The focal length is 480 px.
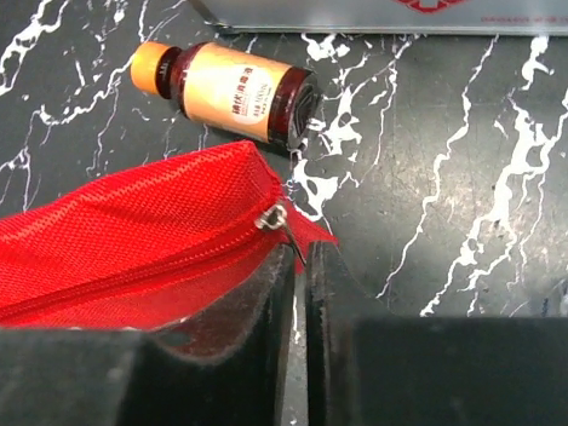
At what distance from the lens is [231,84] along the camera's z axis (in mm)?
241

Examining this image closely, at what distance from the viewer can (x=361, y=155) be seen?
0.876 feet

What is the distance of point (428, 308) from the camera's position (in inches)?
10.01

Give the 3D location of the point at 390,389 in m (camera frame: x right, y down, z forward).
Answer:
(0.008, 0.013, 0.036)

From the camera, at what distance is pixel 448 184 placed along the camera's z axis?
0.254 metres

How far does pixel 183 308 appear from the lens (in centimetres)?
17.8

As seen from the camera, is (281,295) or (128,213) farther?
(128,213)

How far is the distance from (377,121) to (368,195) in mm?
42

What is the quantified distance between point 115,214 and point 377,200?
0.507 feet

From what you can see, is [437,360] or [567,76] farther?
[567,76]

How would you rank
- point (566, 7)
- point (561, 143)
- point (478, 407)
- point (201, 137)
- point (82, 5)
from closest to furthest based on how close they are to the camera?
point (478, 407), point (566, 7), point (561, 143), point (201, 137), point (82, 5)

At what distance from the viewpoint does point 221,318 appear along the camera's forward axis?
8.5 centimetres

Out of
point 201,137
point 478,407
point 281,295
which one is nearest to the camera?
point 478,407

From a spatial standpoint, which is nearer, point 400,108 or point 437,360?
point 437,360

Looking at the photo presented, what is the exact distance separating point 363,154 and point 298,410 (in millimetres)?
148

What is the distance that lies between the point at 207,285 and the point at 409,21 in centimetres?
17.6

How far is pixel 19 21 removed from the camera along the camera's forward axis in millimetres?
327

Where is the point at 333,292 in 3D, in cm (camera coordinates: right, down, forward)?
(1.0, 1.6, 9.8)

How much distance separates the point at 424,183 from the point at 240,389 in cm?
21.6

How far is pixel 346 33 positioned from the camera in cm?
27.1

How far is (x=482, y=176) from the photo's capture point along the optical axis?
0.821 ft

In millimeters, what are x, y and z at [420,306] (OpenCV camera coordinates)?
(74, 51, 255)

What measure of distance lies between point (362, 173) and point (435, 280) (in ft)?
0.233
